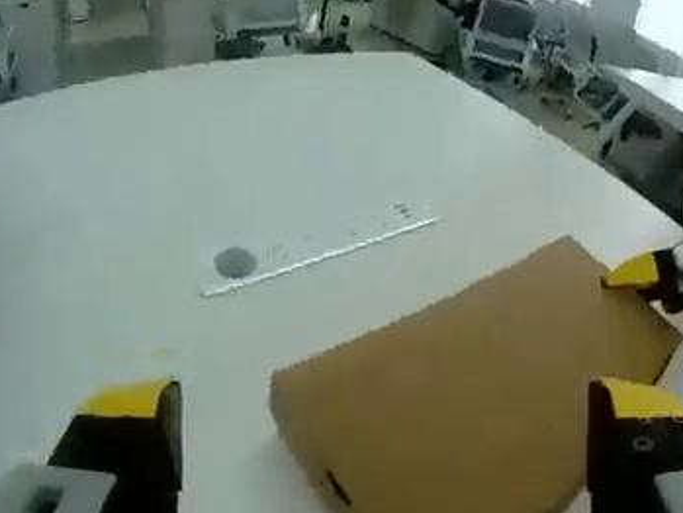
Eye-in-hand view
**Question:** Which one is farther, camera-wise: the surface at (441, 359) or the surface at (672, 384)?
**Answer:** surface at (672, 384)

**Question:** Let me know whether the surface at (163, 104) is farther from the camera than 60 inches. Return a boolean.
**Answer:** false

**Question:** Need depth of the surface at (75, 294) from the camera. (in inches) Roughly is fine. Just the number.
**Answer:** 14

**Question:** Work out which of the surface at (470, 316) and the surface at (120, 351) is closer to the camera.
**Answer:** surface at (470, 316)

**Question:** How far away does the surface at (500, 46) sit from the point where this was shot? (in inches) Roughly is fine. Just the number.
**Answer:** 105

